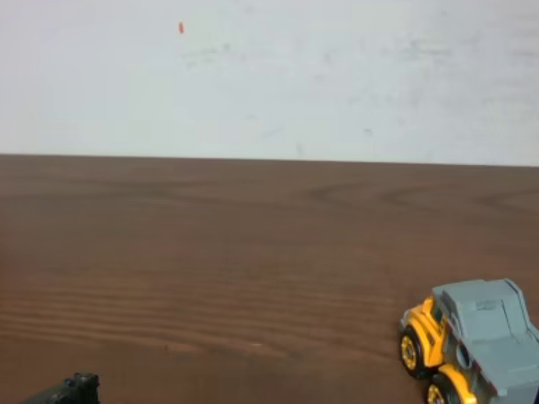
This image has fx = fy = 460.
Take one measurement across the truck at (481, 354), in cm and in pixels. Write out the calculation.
Physical size ≈ 7.5 cm
Edges: (427, 393), (530, 321)
Apparent size = √((530 - 427)² + (393 - 321)²) = 126 px
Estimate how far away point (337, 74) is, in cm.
55.8
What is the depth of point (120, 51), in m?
0.57
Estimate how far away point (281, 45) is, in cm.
54.7
